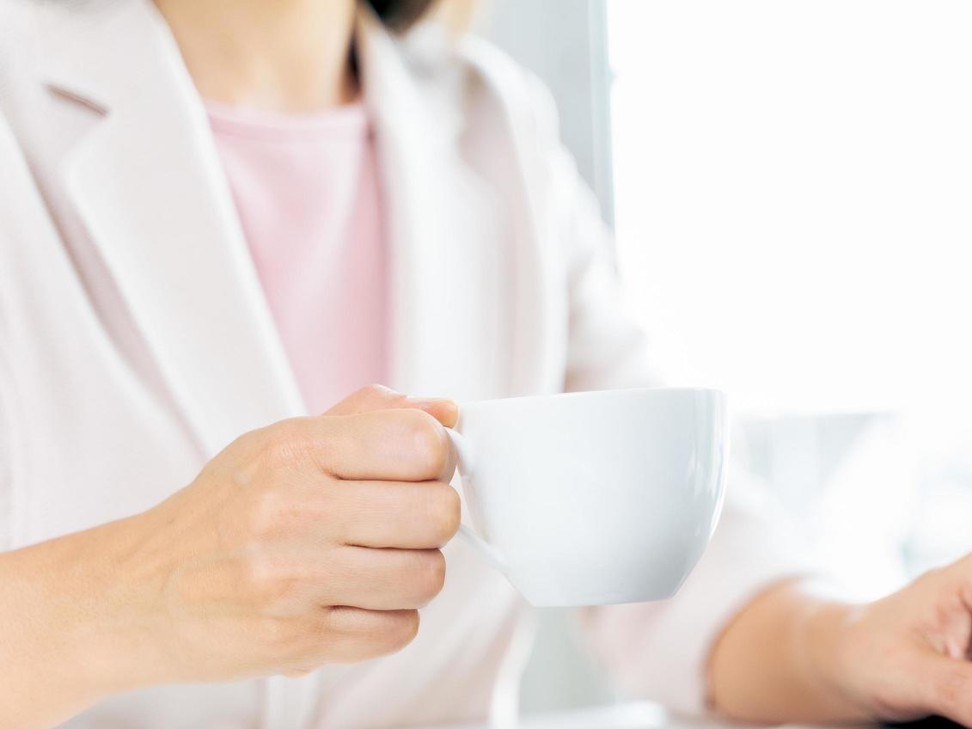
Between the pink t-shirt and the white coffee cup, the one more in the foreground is the white coffee cup.
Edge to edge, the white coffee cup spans 3.3 inches.
